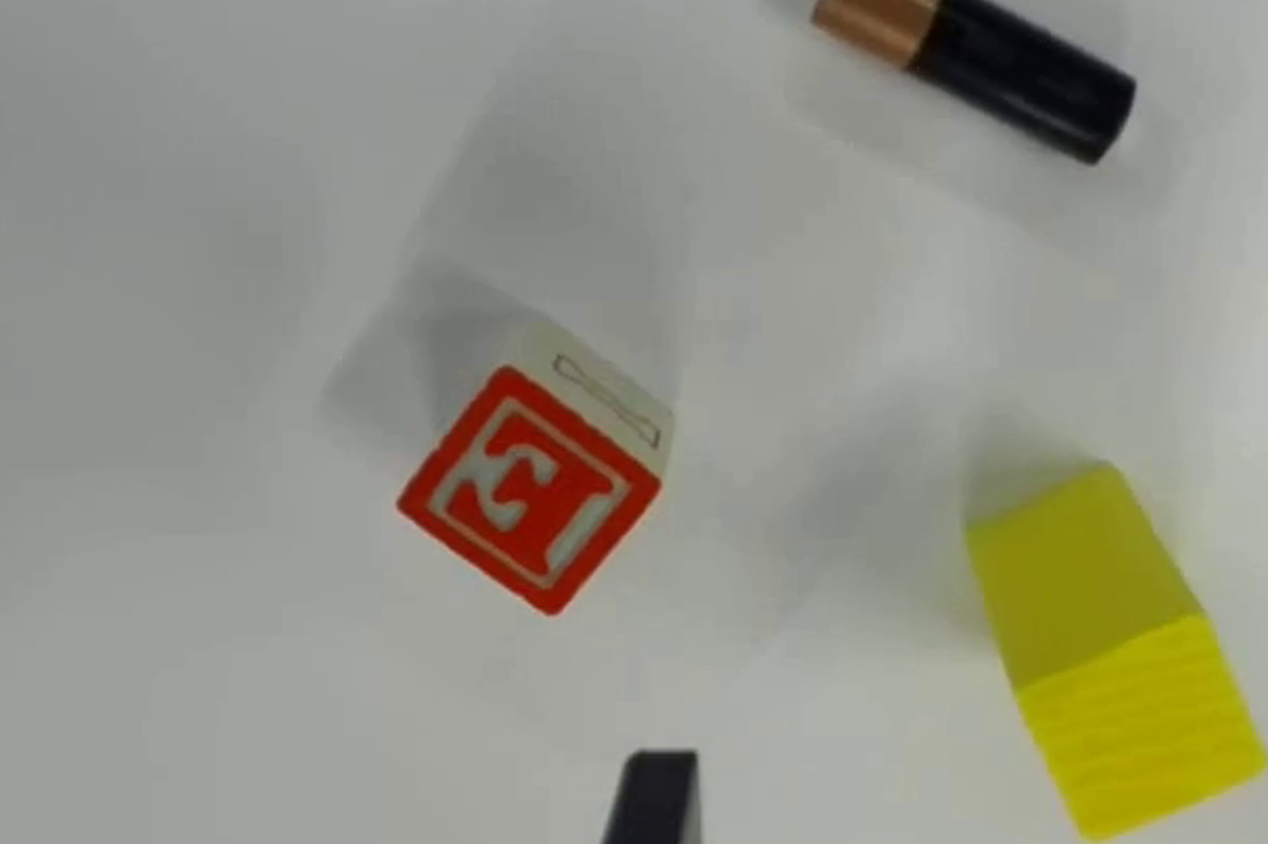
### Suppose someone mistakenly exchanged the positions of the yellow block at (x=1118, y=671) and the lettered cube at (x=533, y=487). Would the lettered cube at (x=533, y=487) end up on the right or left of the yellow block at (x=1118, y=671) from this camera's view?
right

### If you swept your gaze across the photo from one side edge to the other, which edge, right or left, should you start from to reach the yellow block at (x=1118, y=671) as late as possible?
left

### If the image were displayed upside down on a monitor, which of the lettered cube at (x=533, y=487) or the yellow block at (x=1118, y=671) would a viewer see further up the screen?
the yellow block

